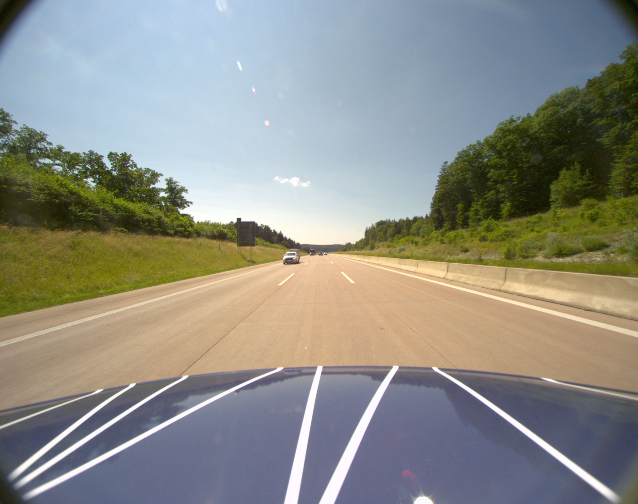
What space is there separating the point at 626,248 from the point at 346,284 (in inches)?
1177

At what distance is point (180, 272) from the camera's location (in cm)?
1824

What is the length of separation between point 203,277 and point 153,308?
9840 mm

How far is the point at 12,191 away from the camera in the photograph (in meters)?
13.6

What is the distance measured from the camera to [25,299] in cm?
874

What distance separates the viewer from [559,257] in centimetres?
2835

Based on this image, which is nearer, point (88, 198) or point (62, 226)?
point (62, 226)

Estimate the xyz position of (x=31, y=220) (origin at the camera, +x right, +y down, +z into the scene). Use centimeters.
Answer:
(-1844, -217, 1432)

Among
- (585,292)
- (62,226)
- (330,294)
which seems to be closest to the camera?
(585,292)

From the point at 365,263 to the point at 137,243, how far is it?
23484mm

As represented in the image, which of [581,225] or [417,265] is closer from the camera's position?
[417,265]

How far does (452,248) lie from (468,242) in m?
3.85

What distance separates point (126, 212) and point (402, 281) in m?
26.5

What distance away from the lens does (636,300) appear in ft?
14.6

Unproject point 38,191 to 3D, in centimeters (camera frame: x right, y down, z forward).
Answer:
(-1952, -436, 1551)

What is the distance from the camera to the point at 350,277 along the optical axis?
13510 mm

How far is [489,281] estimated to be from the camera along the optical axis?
8.35 m

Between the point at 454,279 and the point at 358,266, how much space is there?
39.8ft

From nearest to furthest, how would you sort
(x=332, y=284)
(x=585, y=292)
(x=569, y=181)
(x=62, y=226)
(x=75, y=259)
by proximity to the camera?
(x=585, y=292) < (x=332, y=284) < (x=75, y=259) < (x=62, y=226) < (x=569, y=181)

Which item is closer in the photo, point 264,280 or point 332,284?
point 332,284

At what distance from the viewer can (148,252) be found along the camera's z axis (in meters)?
19.1

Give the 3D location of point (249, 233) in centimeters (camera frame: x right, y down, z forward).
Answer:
(-1260, -370, 3985)

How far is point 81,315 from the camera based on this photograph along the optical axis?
21.4 feet
